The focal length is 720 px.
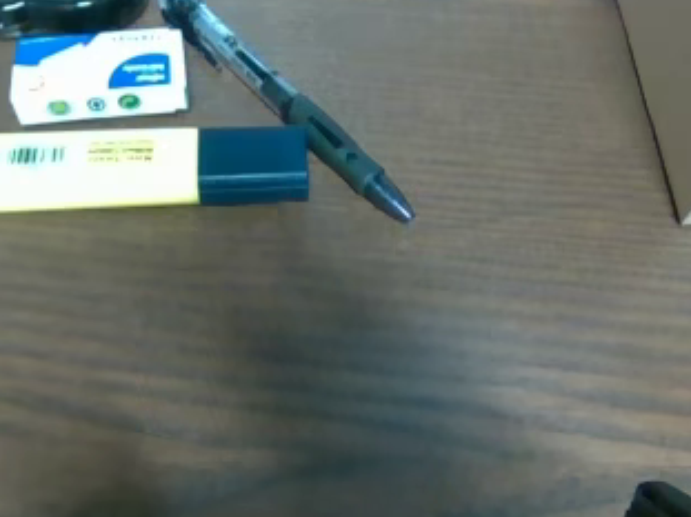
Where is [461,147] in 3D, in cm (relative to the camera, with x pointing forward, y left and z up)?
(24.7, -3.8, 3.7)

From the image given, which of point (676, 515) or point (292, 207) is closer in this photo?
point (676, 515)

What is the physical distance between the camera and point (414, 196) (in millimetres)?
234

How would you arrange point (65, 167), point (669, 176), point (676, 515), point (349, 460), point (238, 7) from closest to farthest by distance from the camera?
point (676, 515)
point (349, 460)
point (65, 167)
point (669, 176)
point (238, 7)

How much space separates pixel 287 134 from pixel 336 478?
0.102 metres

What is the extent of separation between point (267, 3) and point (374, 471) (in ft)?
0.593

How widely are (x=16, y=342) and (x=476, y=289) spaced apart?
0.134 m

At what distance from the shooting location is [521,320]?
0.215m

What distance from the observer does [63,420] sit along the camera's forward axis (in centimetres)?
18.5

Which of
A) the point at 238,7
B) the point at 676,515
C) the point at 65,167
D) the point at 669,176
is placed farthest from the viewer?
the point at 238,7

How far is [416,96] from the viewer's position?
0.844 feet

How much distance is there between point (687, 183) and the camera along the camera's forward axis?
237mm

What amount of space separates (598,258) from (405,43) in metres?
0.106

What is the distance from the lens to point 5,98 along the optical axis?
239 mm

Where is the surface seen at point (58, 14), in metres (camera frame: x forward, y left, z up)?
(0.244, 0.100, 0.085)

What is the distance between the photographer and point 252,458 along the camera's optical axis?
0.186 m

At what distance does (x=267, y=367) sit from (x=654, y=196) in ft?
0.457

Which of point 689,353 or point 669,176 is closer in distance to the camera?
point 689,353

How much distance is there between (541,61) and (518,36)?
0.014m

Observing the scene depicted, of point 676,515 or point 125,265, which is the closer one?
point 676,515

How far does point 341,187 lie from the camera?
233mm

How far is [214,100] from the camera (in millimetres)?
246

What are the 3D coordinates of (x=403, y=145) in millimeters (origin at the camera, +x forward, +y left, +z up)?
(245, -19, 38)
